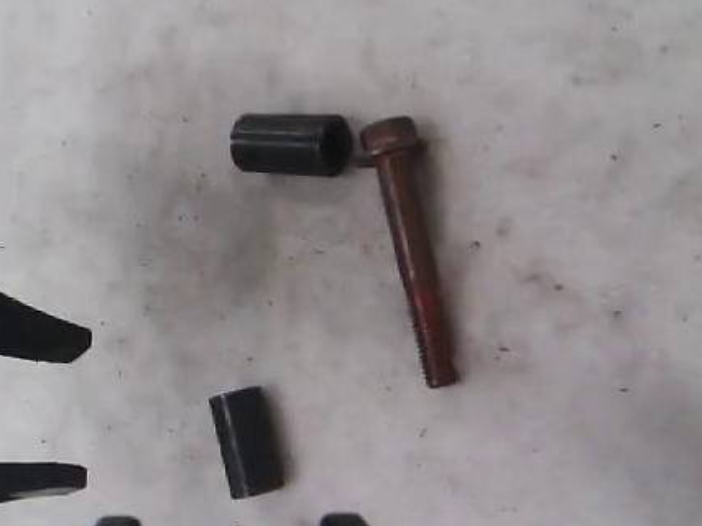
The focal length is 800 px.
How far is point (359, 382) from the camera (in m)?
0.24
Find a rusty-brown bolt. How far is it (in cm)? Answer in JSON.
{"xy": [392, 145], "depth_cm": 21.5}
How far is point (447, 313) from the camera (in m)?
0.22
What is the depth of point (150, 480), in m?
0.30
